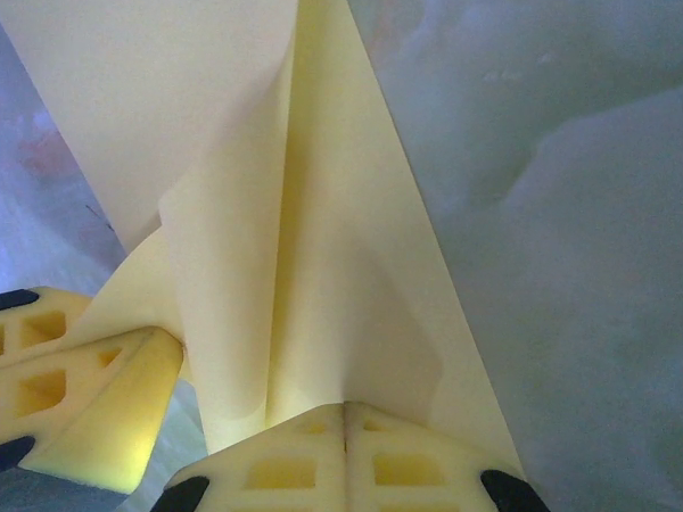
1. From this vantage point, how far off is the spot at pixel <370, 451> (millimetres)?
71 millimetres.
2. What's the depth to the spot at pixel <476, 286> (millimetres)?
62 millimetres.
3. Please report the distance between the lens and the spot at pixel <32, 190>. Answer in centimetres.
16.7 centimetres.
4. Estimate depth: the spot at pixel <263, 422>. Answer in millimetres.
118 millimetres.
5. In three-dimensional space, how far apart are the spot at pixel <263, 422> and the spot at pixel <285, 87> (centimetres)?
8.7 centimetres.
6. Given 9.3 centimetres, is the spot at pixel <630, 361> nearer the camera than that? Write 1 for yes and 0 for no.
1
